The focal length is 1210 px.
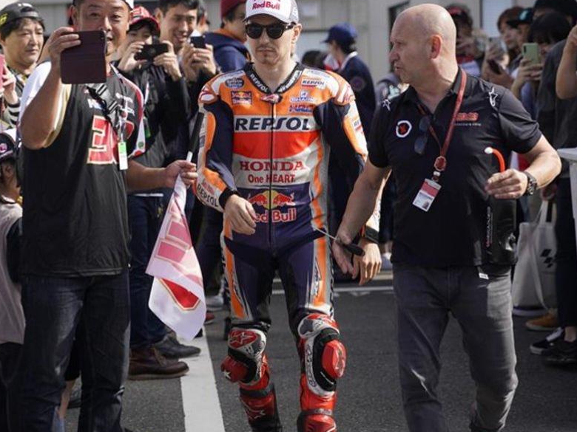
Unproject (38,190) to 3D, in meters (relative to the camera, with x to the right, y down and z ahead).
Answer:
(-0.96, -0.10, 4.62)

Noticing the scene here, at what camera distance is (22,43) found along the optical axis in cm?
670

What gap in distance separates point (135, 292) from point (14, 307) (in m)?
2.26

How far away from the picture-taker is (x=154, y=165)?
7451 mm

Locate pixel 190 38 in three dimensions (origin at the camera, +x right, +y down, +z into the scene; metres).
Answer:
(-0.64, -1.17, 7.90)

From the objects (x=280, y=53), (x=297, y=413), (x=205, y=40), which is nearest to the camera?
(x=280, y=53)

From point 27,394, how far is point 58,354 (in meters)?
0.19

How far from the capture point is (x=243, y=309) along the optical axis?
5.55m

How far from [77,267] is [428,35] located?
1.74 m

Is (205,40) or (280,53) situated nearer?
(280,53)

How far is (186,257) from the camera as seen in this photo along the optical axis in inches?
202

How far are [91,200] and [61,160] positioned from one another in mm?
193

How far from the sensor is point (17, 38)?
22.0 feet

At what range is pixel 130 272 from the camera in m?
7.30

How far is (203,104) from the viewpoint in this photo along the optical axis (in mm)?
5584

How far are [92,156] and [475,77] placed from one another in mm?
1698

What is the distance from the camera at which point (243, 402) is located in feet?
18.4

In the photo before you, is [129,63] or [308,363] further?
[129,63]

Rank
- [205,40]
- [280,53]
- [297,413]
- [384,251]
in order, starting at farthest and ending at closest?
[384,251] > [205,40] > [297,413] > [280,53]

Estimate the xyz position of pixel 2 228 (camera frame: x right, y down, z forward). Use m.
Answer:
(-1.21, 0.05, 5.08)

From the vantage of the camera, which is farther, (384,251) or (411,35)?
(384,251)

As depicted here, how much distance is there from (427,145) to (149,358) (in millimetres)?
3054

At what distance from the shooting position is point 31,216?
15.3 ft
